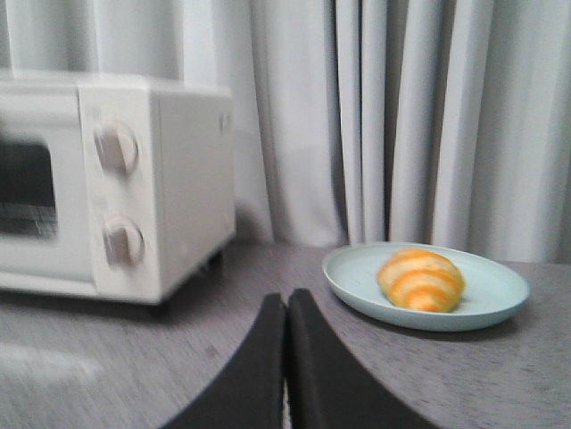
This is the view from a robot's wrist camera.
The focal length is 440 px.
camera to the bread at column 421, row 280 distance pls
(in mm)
412 mm

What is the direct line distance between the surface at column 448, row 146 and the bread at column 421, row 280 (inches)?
9.9 in

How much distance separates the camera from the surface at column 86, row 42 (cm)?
68.6 cm

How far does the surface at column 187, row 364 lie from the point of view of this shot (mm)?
339 mm

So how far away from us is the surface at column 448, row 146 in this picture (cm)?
59.1 cm

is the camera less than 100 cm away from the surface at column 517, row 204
yes

